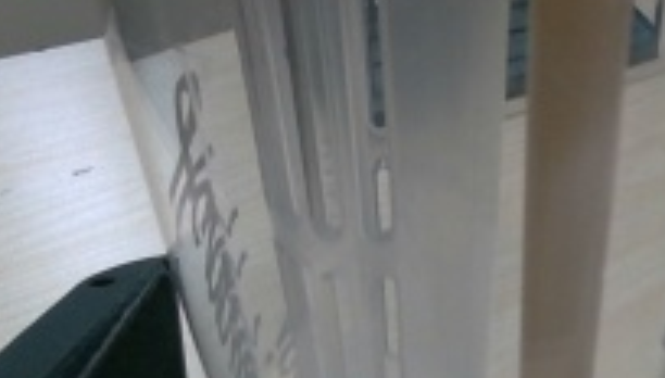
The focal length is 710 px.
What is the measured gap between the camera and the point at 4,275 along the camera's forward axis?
0.888ft

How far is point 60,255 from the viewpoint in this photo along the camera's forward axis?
11.03 inches

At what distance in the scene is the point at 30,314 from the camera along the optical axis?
0.247m

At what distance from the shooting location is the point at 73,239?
11.47 inches

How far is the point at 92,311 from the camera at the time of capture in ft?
0.273

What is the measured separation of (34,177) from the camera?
34.4cm
